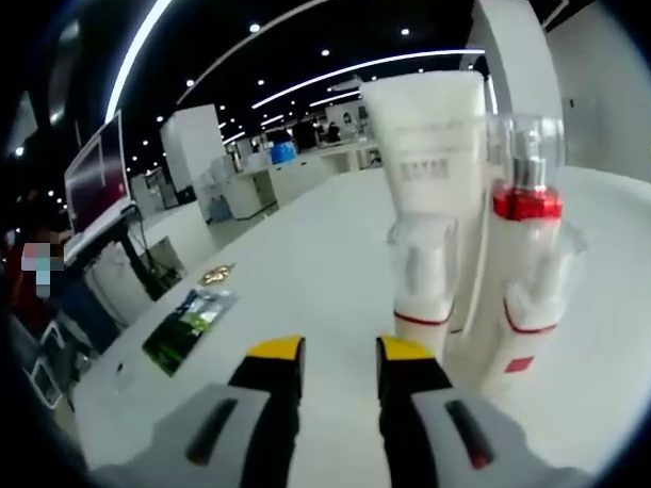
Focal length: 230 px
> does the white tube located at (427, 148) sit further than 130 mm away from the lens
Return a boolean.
False
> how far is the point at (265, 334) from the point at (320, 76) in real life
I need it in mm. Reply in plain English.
Approximately 5353 mm.
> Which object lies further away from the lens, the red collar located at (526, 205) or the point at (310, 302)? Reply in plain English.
The more distant is the point at (310, 302).
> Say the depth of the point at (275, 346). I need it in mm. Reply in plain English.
Roughly 92 mm.
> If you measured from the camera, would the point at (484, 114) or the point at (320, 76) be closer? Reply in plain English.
The point at (484, 114) is closer.
